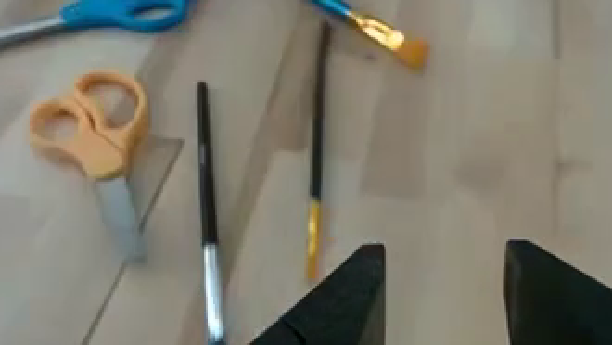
1. Which half of a mirrored copy of this photo contains the thin black brush handle at pixel <203, 88>, left or right?
Right
2. If this photo were rotated 360 degrees, which side would the thin black brush handle at pixel <203, 88> be on, left or right?
Left
